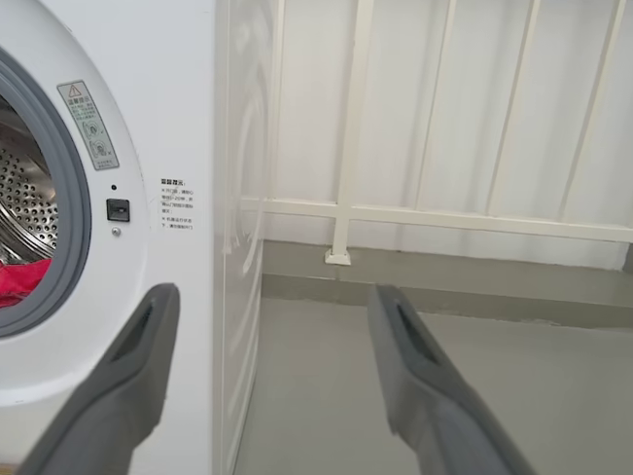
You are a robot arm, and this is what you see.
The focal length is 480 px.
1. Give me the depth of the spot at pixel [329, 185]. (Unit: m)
1.510 metres
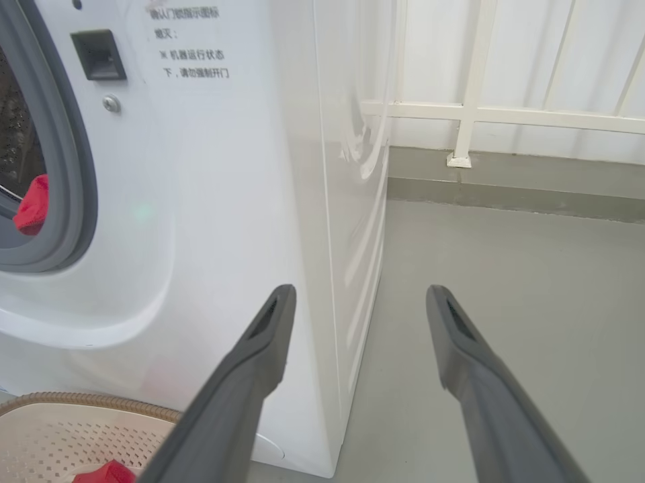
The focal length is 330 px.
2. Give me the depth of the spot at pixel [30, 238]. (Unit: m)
0.326 metres
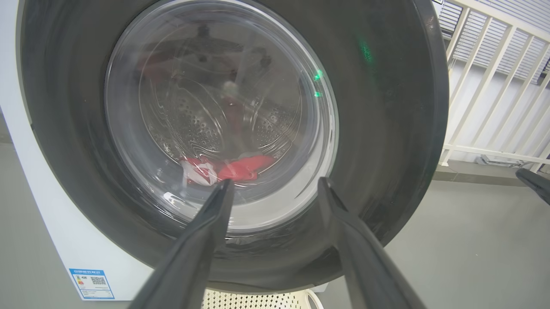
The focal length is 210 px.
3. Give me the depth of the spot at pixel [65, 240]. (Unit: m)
0.378 metres
